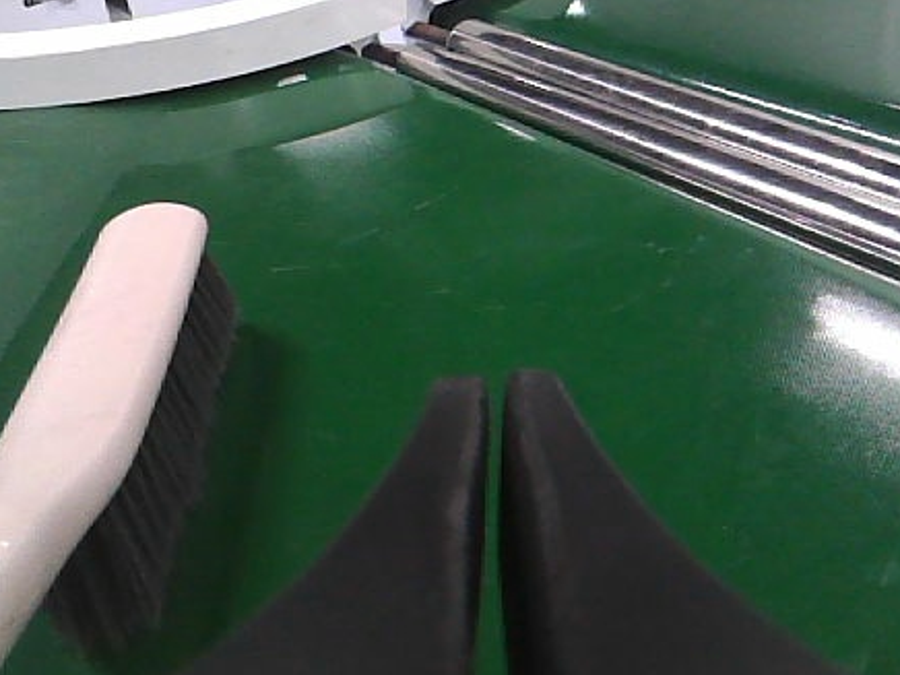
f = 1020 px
**To get my fingers lined up with the broom located at (93, 467), which way and how far do I move sideways, in millimeters? A rough figure will do. Answer in a sentence.**
The side-to-side move that centers the gripper on the broom located at (93, 467) is 95 mm to the left.

**What's the along-axis gap between the gripper tips and the broom located at (93, 467), in millimeters? A rough figure will do. Answer in a sentence.**
Ignoring sideways offset, the broom located at (93, 467) is ahead of the fingertips along the gripper's axis by 108 mm.

**In the wrist-mounted camera's picture, how far above or below the tool's aim does the broom located at (93, 467) appear, in millimeters? A rough figure will do. Answer in a sentence.**
The up/down move of the end effector in its own frame that lines it up with the broom located at (93, 467) is 80 mm down.

